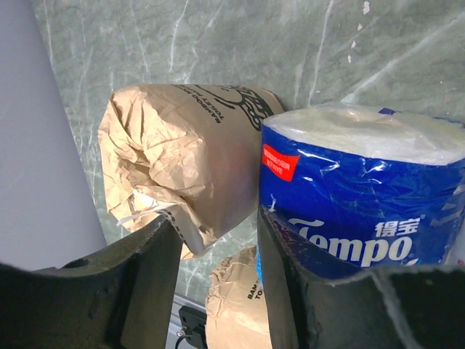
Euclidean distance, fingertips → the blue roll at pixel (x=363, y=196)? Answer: Something like 6.3 centimeters.
